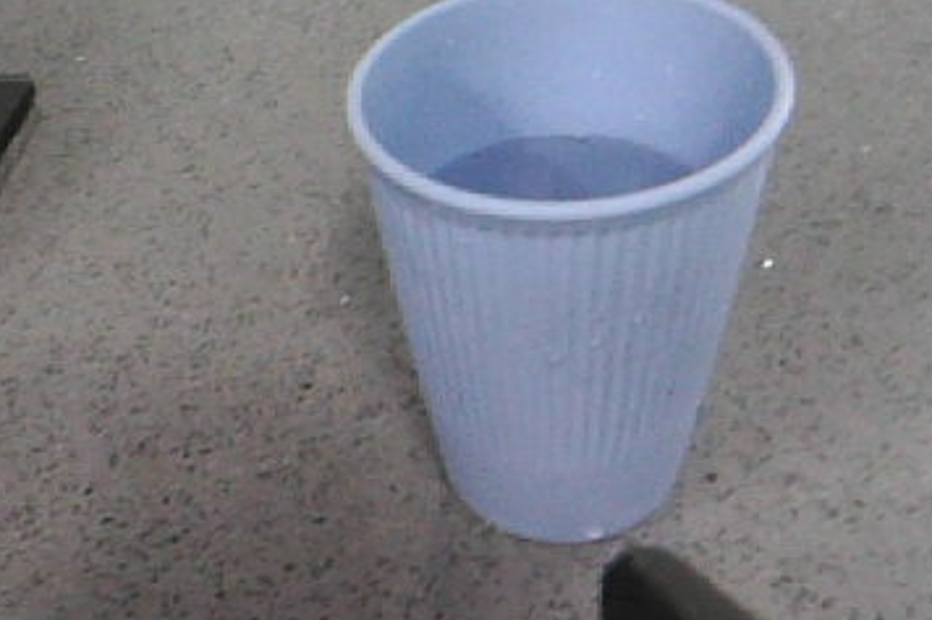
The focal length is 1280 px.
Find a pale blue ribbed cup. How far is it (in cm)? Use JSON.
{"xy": [572, 252], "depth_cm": 22.1}
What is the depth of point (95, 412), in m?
0.348
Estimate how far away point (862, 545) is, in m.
0.283
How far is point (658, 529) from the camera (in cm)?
29.4
